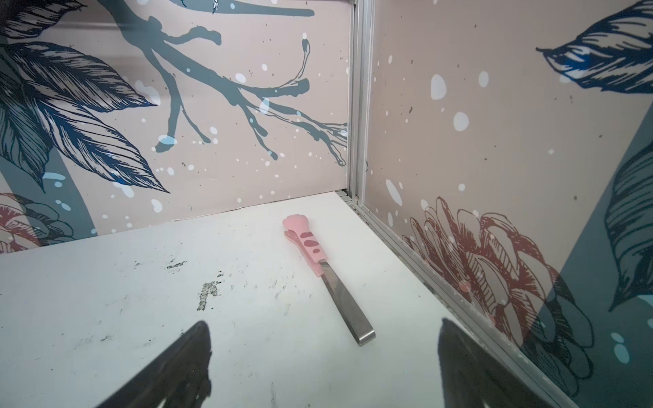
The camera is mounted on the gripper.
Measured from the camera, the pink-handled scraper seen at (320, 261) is 33.2 cm away.
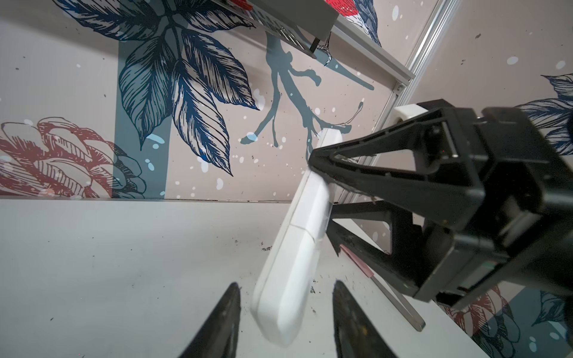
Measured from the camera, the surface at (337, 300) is 8.3 cm away.
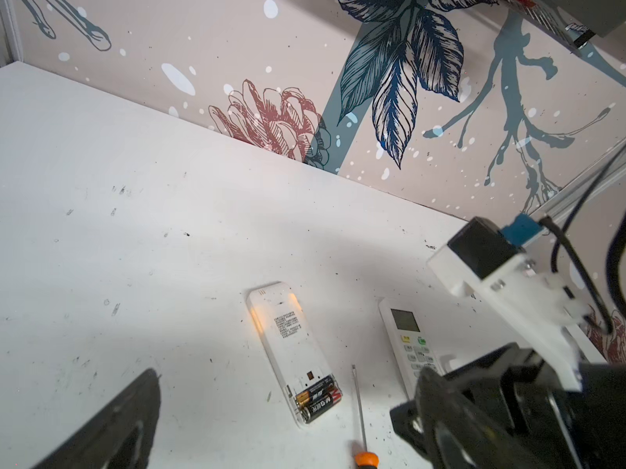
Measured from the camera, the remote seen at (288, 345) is 26.4 cm away.
